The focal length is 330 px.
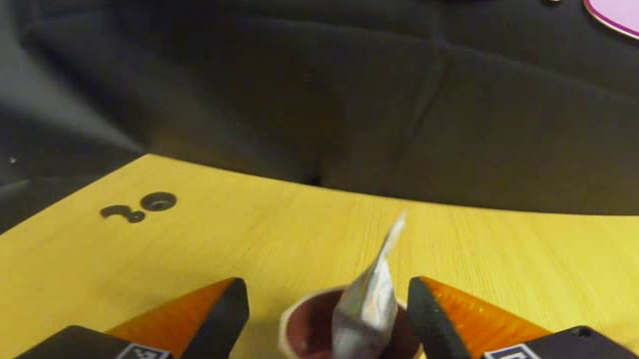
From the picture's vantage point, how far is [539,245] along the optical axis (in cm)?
33.7

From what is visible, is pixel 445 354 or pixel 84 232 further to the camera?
pixel 84 232

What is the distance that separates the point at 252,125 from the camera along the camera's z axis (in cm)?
39.5

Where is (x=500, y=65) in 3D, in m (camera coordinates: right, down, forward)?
(0.191, -0.132, 0.277)

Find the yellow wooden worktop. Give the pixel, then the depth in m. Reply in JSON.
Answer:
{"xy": [551, 257], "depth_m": 0.314}

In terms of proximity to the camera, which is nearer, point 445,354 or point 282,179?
point 445,354

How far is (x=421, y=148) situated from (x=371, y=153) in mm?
61

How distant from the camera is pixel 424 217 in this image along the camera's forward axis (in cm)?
39.4

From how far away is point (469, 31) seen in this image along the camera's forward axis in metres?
0.263

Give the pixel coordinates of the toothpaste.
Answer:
(369,306)

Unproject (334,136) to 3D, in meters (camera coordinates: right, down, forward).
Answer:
(0.019, -0.059, 0.380)

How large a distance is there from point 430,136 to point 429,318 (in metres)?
0.278

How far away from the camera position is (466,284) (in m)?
0.287

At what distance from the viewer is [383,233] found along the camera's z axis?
36.3cm

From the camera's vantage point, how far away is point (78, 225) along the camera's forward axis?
0.302m

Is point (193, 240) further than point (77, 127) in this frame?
No

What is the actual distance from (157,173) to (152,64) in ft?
0.594

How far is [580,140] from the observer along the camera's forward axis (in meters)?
0.298

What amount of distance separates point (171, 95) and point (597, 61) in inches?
21.31
